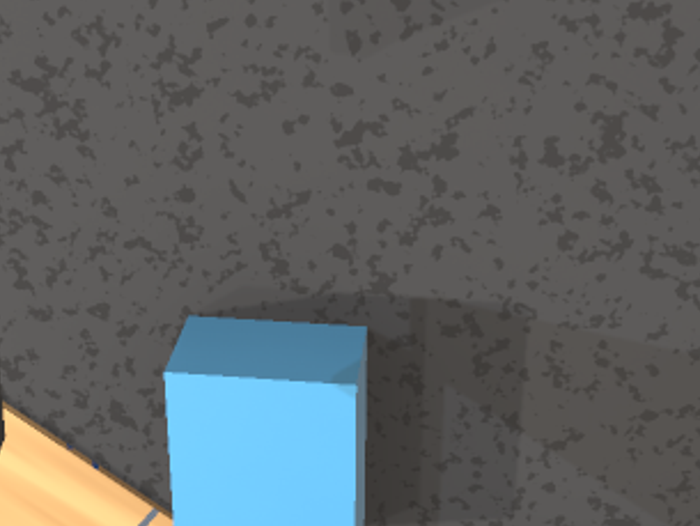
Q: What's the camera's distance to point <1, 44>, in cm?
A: approx. 22.7 cm
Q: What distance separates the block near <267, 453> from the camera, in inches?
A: approx. 9.3 in
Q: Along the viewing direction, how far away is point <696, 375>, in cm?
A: approx. 24.2 cm
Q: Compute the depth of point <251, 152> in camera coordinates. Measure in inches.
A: approx. 9.1 in
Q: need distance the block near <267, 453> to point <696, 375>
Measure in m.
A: approx. 0.078 m
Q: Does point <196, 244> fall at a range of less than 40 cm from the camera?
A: yes
